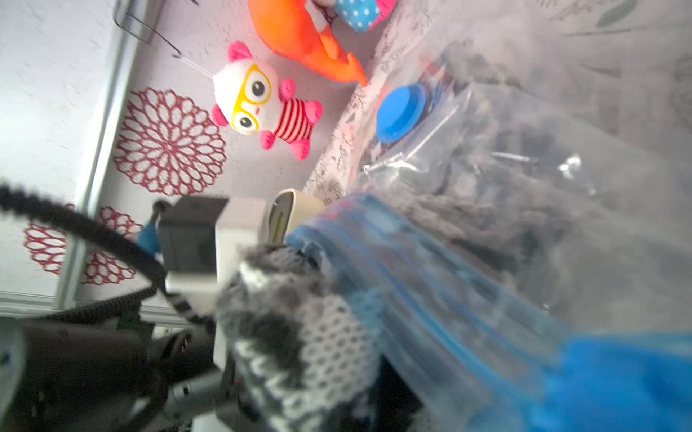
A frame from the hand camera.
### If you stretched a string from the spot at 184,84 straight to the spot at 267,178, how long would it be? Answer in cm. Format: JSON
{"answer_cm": 23.2}

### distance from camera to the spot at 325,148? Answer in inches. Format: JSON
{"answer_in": 23.2}

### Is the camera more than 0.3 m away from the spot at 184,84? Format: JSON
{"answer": true}

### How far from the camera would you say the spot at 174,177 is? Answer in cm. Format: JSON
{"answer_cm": 52.1}

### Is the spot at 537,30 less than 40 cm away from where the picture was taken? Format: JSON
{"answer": true}

